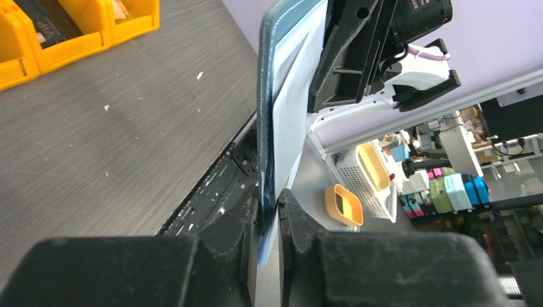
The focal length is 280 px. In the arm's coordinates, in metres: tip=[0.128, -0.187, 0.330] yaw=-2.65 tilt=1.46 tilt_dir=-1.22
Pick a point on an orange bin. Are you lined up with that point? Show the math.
Orange bin: pixel (19, 71)
Where the gripper would land if lowered vertically: (67, 255)
Gap right in the image ≈ -0.121 m
Gap up in the image ≈ 0.184 m
Image right, in the arm's axes = (cos(yaw), sin(yaw)) = (cos(-2.65), sin(-2.65)) = (-0.882, -0.472)
Image up, in the arm's axes = (-sin(yaw), cos(yaw)) = (0.472, -0.882)
Move = gap right * image right + gap up * image up = -0.121 * (-0.882, -0.472) + 0.184 * (0.472, -0.882) = (0.194, -0.105) m
Target = tip + move = (0.128, -0.187) + (0.194, -0.105) = (0.322, -0.292) m
Length of the move = sqrt(0.194^2 + (-0.105)^2) = 0.221 m
Lined up (within 0.02 m)? 0.221 >= 0.02, so no
